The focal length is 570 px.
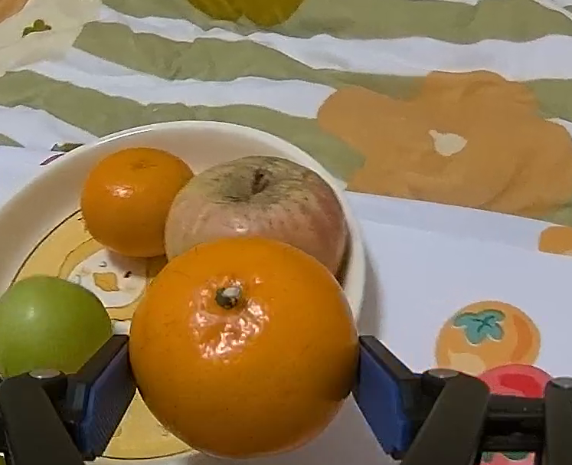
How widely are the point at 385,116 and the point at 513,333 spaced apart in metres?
0.409

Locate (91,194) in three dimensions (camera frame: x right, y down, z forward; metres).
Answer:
(-0.095, -0.019, 0.268)

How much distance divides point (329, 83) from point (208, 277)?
57.7 centimetres

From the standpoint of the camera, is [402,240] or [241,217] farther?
[402,240]

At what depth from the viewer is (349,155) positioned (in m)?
0.578

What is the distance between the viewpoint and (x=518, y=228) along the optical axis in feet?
0.978

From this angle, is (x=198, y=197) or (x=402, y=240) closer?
(x=198, y=197)

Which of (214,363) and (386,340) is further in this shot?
(386,340)

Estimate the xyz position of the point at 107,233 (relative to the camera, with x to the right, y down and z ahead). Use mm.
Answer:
(-86, 1, 266)

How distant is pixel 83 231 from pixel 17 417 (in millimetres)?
237

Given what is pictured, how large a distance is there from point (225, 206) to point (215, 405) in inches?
4.38

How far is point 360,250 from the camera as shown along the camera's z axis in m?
0.239

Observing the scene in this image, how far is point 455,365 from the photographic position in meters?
0.234

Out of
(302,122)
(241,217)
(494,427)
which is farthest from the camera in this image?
(302,122)

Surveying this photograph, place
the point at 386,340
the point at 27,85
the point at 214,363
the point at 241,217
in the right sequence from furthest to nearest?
the point at 27,85, the point at 386,340, the point at 241,217, the point at 214,363

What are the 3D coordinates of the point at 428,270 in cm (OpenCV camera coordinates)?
(6.9, 1.9, 27.1)

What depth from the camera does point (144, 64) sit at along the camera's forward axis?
2.514 feet

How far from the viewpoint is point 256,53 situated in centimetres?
73.3

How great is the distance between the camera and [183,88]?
0.720 metres

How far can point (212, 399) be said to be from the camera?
0.115 metres

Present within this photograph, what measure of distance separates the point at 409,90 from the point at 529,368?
18.59 inches

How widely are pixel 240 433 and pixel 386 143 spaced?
1.635 ft

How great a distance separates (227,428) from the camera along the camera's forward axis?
11.7 cm
